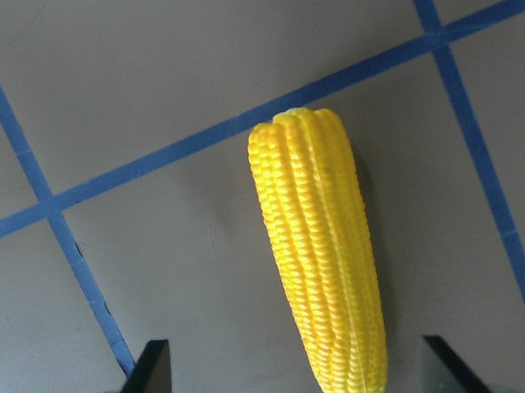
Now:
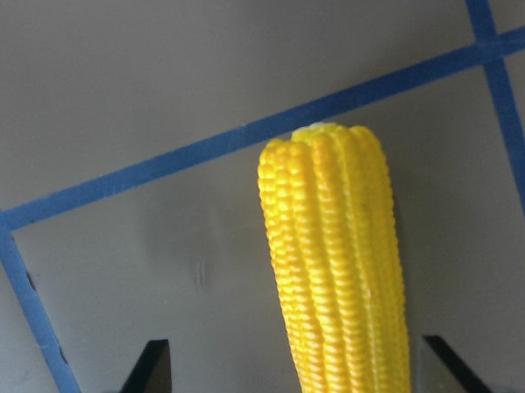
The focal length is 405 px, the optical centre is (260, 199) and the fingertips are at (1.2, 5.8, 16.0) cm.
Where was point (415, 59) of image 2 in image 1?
[373, 52]
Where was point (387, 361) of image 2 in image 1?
[357, 291]
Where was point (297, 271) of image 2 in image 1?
[281, 224]
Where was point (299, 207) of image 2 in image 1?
[277, 174]
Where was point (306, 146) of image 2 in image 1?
[280, 126]
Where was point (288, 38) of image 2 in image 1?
[270, 43]
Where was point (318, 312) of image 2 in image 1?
[299, 255]
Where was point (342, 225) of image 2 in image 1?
[311, 185]
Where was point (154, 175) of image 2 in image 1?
[170, 159]
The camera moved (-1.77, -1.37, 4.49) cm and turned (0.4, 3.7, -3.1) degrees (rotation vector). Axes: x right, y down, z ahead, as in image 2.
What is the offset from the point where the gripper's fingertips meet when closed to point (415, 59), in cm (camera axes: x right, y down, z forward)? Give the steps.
In image 1: (373, 52)
Lens distortion: small
Corrected for the turn = (373, 52) rotated by (-0.4, -3.7, 3.1) degrees = (353, 63)
Shift in x = 353 − 415 = -62 px
Pixels from centre = 353 − 260 = 93 px
Depth = (focal length × move right − pixels from centre × move ahead) ÷ shift = (405 × (-1.77) − 93 × 4.49) ÷ (-62) = (-716.85 − 417.57) ÷ (-62) = -1134.42 ÷ (-62) = 18.3 cm
Right of the camera = (x − centre x) × depth ÷ focal length = (415 − 260) × 18.3 ÷ 405 = 7.0 cm
Down from the camera = (y − centre y) × depth ÷ focal length = (59 − 199) × 18.3 ÷ 405 = -6.3 cm
Offset = (right, down, depth) − fingertips = (7.0, -6.3, 18.3) − (1.2, 5.8, 16.0) = (5.8, -12.1, 2.3) cm
Between the fingers? no
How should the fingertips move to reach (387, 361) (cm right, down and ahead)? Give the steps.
In image 1: (357, 291)
Lens distortion: small
Corrected for the turn = (357, 291) rotated by (-0.4, -3.7, 3.1) degrees = (325, 297)
Shift in y = 297 − 361 = -64 px
Pixels from centre = 297 − 199 = 98 px
Depth = (focal length × move down − pixels from centre × move ahead) ÷ shift = (405 × (-1.37) − 98 × 4.49) ÷ (-64) = (-554.85 − 440.02) ÷ (-64) = -994.87 ÷ (-64) = 15.5 cm
Right of the camera = (x − centre x) × depth ÷ focal length = (387 − 260) × 15.5 ÷ 405 = 4.9 cm
Down from the camera = (y − centre y) × depth ÷ focal length = (361 − 199) × 15.5 ÷ 405 = 6.2 cm
Offset = (right, down, depth) − fingertips = (4.9, 6.2, 15.5) − (1.2, 5.8, 16.0) = (3.7, 0.4, -0.5) cm
Between the fingers? maybe
